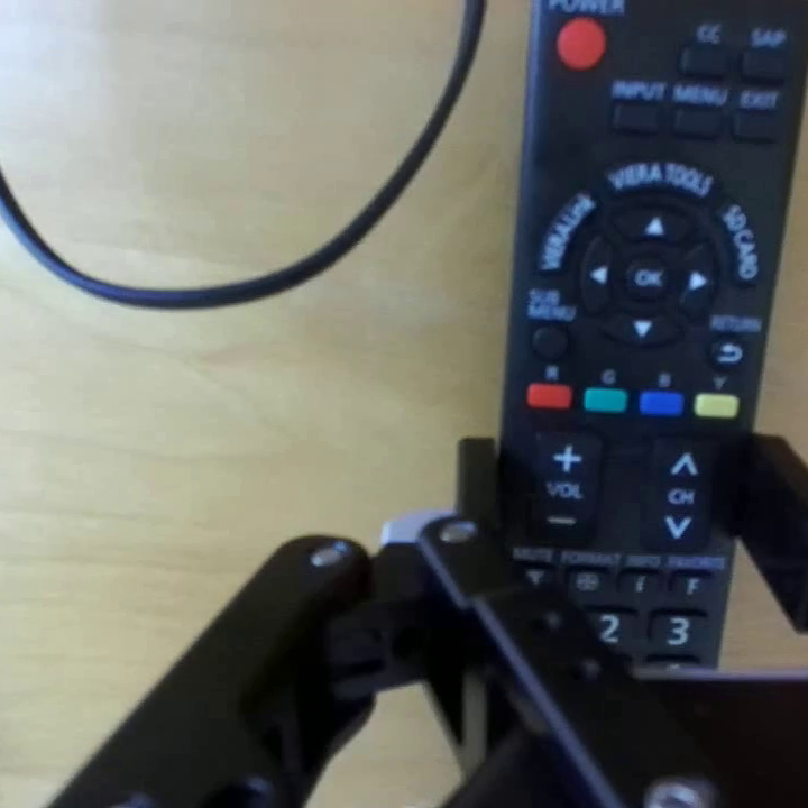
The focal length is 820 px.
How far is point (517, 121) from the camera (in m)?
0.170
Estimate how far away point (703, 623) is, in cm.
16.7
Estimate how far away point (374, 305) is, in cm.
17.9
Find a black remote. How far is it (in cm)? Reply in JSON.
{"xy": [667, 76], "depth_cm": 14.1}
